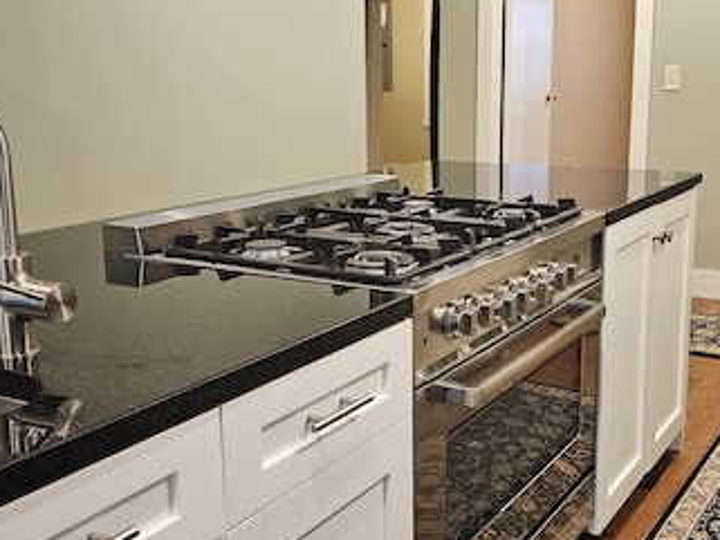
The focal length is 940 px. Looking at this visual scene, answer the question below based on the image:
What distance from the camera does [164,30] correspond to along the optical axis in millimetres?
3187

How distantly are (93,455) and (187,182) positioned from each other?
2.53 m

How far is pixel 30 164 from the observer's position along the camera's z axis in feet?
9.29

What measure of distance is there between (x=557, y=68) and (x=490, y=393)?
501 cm

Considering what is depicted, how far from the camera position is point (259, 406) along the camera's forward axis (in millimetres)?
1108

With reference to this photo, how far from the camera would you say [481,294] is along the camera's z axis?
61.9 inches

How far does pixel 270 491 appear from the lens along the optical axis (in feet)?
3.76

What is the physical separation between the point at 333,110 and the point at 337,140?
0.43ft

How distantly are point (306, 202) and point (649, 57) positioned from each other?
10.4 feet

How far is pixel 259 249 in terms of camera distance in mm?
1635

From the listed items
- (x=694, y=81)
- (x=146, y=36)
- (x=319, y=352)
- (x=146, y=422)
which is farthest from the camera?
(x=694, y=81)

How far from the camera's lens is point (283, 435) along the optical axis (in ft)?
3.82

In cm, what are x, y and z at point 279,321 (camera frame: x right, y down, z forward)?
(-10, 7, 123)

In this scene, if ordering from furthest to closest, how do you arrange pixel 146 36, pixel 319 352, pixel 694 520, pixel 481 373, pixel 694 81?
pixel 694 81
pixel 146 36
pixel 694 520
pixel 481 373
pixel 319 352

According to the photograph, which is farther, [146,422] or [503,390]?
[503,390]

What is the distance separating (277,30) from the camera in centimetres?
365

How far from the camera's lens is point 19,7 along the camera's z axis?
2.74m

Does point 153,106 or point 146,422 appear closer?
point 146,422

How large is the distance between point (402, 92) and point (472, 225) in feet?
20.0

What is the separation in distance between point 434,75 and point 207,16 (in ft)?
9.25

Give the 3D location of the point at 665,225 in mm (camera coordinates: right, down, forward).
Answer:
(811, -119, 2453)

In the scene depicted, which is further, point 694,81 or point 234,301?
point 694,81

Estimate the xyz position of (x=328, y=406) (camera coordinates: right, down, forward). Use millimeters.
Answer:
(-39, 177, 1236)
